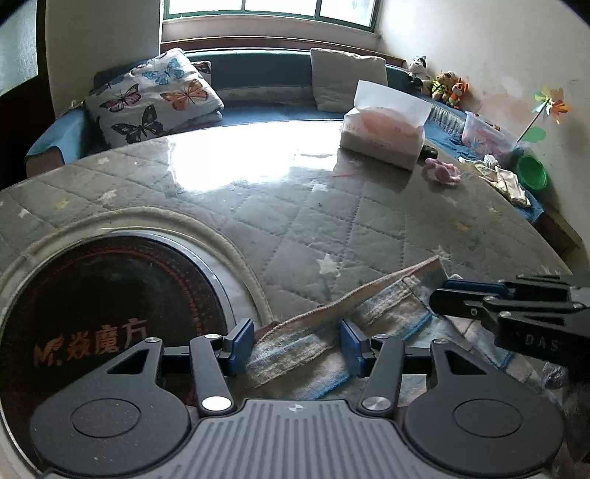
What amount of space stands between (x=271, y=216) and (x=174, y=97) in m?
1.238

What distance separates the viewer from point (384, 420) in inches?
2.17

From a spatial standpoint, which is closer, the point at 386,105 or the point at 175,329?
the point at 175,329

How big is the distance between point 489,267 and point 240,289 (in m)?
0.267

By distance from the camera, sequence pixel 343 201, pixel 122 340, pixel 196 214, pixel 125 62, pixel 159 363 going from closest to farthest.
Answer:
pixel 159 363 < pixel 122 340 < pixel 196 214 < pixel 343 201 < pixel 125 62

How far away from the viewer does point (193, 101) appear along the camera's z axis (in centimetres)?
112.8

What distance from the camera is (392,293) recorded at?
0.177 meters

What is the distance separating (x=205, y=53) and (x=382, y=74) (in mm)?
1215

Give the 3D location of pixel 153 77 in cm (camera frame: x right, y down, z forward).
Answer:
(-72.5, -91.6, 102.4)

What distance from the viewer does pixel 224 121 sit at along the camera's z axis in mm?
1298

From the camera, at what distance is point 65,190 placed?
27.1 centimetres

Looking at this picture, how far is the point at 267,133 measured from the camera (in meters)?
0.414

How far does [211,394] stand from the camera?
66 mm

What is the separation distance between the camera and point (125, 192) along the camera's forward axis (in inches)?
10.86

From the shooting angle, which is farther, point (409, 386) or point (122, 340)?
point (122, 340)

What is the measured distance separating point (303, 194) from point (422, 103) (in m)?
0.256

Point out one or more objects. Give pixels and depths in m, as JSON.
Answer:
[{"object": "quilted table cover", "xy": [295, 221], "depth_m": 0.267}, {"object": "folded striped cloth", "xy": [306, 343], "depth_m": 0.143}, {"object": "dark round inset", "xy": [111, 302], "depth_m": 0.184}]

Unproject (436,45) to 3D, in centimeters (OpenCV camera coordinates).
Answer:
(118.6, -181.2, 157.4)
